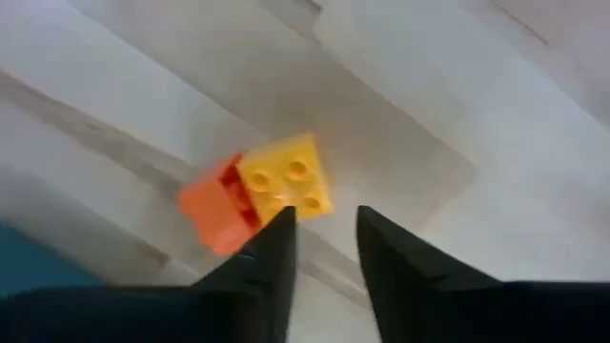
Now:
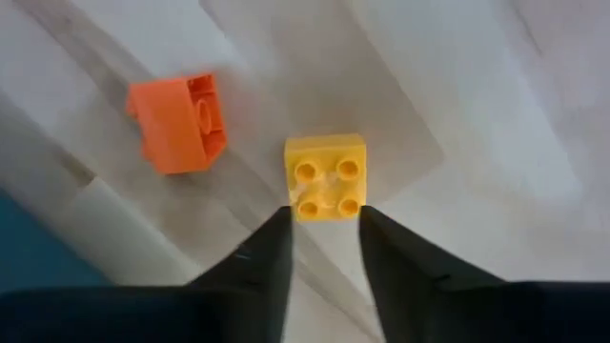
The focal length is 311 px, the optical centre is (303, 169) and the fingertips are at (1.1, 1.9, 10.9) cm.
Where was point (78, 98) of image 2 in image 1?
[142, 200]
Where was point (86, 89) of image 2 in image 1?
[146, 191]
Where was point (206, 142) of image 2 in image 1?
[247, 216]
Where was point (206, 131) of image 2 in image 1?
[244, 209]
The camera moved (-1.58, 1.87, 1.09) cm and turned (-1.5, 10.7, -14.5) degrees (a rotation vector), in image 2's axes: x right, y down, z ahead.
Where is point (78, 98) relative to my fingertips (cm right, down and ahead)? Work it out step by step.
Match in image 1: (142, 200)
Lens distortion: small
Without the rotation = (142, 200) rotated by (1.5, -10.7, 14.5) degrees = (58, 141)
Shift in y = 141 - 98 = 43 px
Pixels from centre = 141 - 169 = -28 px
Depth = (focal length * move down - pixels from centre * move ahead) / shift = (311 * 1.87 - (-28) * 1.09) / 43 = (581.57 - (-30.52)) / 43 = 612.09 / 43 = 14.2 cm
Right of the camera = (x - centre x) * depth / focal length = (78 - 303) * 14.2 / 311 = -10.3 cm
Down from the camera = (y - centre y) * depth / focal length = (98 - 169) * 14.2 / 311 = -3.2 cm
From the fingertips = (right, down, depth) - fingertips = (-10.3, -3.2, 14.2) - (1.1, 1.9, 10.9) = (-11.4, -5.1, 3.3) cm
Between the fingers? no
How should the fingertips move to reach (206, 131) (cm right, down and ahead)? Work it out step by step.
Match in image 1: (244, 209)
Lens distortion: small
Without the rotation = (244, 209) rotated by (1.5, -10.7, 14.5) degrees = (174, 178)
Shift in y = 178 - 131 = 47 px
Pixels from centre = 178 - 169 = 9 px
Depth = (focal length * move down - pixels from centre * move ahead) / shift = (311 * 1.87 - 9 * 1.09) / 47 = (581.57 - 9.81) / 47 = 571.76 / 47 = 12.2 cm
Right of the camera = (x - centre x) * depth / focal length = (206 - 303) * 12.2 / 311 = -3.8 cm
Down from the camera = (y - centre y) * depth / focal length = (131 - 169) * 12.2 / 311 = -1.5 cm
From the fingertips = (right, down, depth) - fingertips = (-3.8, -1.5, 12.2) - (1.1, 1.9, 10.9) = (-4.9, -3.4, 1.3) cm
Between the fingers? no
